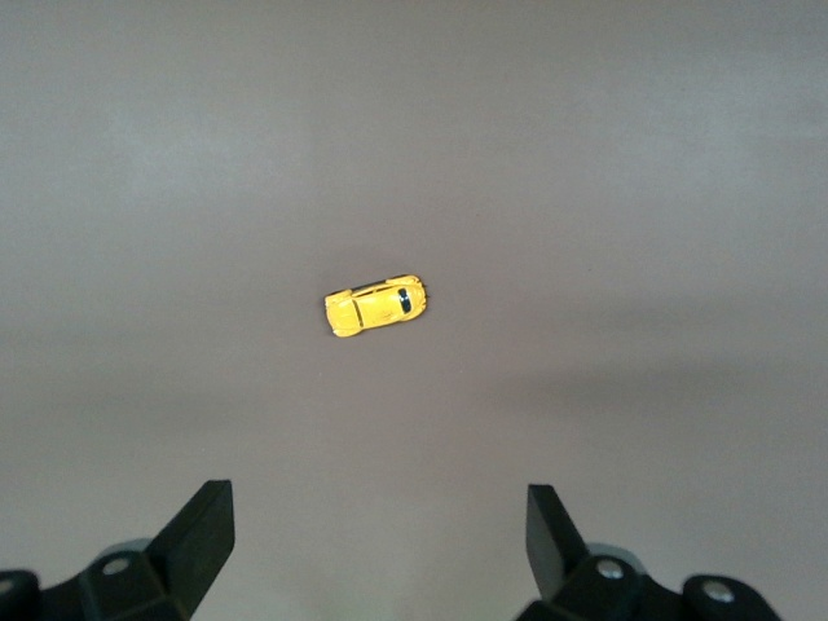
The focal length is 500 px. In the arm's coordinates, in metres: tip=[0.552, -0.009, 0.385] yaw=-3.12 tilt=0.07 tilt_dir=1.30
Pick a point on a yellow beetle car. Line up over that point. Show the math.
Yellow beetle car: pixel (392, 300)
Where the gripper would land: (409, 308)
Gap right in the image ~ -0.017 m
Gap up in the image ~ 0.009 m
Image right, in the arm's axes = (cos(yaw), sin(yaw)) = (cos(-3.12), sin(-3.12)) = (-1.000, -0.022)
Image up, in the arm's axes = (-sin(yaw), cos(yaw)) = (0.022, -1.000)
Move = gap right * image right + gap up * image up = -0.017 * (-1.000, -0.022) + 0.009 * (0.022, -1.000) = (0.017, -0.009) m
New position = tip + move = (0.552, -0.009) + (0.017, -0.009) = (0.569, -0.018) m
Distance to move = sqrt(0.017**2 + (-0.009)**2) = 0.019 m
Already lined up (within 0.02 m)? 0.019 < 0.02, so yes
